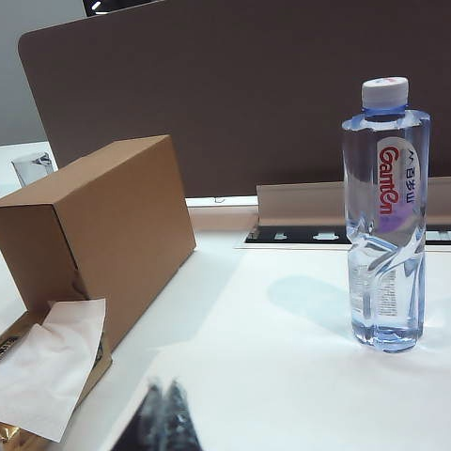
Depth reading at the bottle at 386,138? Answer: 0.305 m.
What depth does the camera see the brown cardboard box at 99,229 at? Answer: 0.429 m.
What's the distance between the brown cardboard box at 99,229 and the bottle at 386,138? Answer: 0.275 m.
What is the length of the bottle at 386,138 at its widest or tallest, whichever is longer? Answer: 0.235 m.
